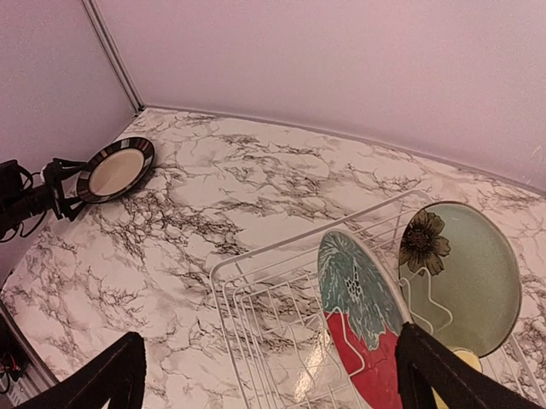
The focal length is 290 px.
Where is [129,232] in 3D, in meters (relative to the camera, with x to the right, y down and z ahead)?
(-0.277, 0.061, 0.551)

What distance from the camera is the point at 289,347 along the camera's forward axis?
0.379m

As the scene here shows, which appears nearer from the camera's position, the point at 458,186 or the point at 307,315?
the point at 307,315

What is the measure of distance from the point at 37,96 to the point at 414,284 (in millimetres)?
904

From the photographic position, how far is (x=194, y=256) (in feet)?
1.621

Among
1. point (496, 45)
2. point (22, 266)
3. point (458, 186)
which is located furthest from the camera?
point (22, 266)

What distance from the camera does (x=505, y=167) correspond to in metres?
0.473

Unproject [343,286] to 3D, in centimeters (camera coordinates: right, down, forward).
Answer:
(9.1, 10.0, 33.0)

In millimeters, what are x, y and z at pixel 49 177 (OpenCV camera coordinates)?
(-445, -51, 492)

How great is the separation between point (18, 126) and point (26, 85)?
105mm

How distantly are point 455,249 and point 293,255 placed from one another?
0.818ft

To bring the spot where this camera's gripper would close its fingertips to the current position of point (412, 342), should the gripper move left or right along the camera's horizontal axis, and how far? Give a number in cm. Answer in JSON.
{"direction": "right", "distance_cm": 4.7}

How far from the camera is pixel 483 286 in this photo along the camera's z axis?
9.76 inches

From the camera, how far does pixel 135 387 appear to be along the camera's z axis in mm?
82

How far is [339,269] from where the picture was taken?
327 millimetres

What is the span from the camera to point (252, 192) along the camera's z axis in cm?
55.9

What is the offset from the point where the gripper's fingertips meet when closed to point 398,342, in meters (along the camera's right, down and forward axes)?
(0.048, 0.000, -0.001)

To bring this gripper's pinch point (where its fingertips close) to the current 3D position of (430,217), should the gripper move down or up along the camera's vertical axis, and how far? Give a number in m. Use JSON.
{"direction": "up", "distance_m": 0.033}

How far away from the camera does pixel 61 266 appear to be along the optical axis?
527 mm

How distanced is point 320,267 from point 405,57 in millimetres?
381

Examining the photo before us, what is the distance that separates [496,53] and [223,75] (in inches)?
22.56

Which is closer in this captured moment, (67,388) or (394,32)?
(67,388)

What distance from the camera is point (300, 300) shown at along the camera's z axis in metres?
0.420

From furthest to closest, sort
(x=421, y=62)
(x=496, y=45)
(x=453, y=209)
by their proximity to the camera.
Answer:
(x=421, y=62) > (x=496, y=45) > (x=453, y=209)

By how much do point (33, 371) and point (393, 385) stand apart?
61.8 cm

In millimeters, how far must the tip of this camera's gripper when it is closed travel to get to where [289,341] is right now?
327

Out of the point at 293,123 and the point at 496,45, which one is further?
the point at 293,123
